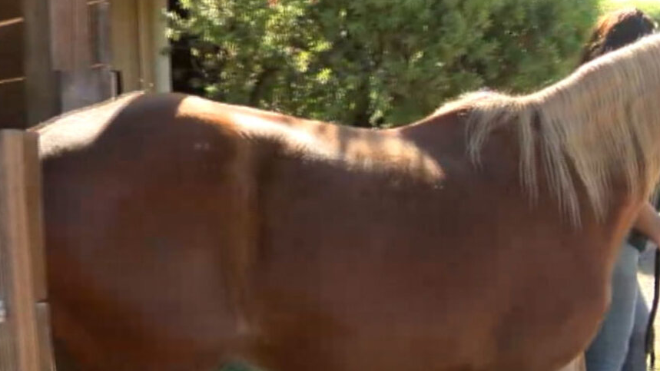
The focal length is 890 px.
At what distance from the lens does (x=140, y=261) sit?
2.27 meters

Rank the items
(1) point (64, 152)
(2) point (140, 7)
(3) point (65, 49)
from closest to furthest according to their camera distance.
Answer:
(1) point (64, 152), (3) point (65, 49), (2) point (140, 7)

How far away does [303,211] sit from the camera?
93.9 inches

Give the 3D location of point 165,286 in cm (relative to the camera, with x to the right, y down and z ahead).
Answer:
(-41, 25, 228)

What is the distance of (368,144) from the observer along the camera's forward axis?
8.37ft

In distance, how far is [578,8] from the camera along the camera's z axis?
4.32m

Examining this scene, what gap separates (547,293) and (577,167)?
397mm

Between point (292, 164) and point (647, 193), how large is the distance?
1.12 metres

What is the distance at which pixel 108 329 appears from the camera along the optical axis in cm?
230

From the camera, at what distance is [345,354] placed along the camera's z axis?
2423 millimetres

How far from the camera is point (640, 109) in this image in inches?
106

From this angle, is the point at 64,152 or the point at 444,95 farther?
the point at 444,95

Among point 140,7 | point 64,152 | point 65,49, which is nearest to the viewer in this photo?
point 64,152

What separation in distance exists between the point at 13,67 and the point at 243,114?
3.56ft

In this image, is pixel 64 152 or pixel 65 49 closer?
pixel 64 152

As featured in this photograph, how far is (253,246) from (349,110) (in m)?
2.16

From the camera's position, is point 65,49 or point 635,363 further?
point 635,363

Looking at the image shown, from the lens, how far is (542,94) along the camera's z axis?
2731 mm

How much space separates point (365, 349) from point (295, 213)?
415mm

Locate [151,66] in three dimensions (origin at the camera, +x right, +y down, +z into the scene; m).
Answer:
(-1.45, -0.97, 7.42)

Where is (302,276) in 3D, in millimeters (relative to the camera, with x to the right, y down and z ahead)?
(-72, 241, 2362)

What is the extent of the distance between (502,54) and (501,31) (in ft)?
0.38

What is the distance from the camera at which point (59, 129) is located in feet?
7.75
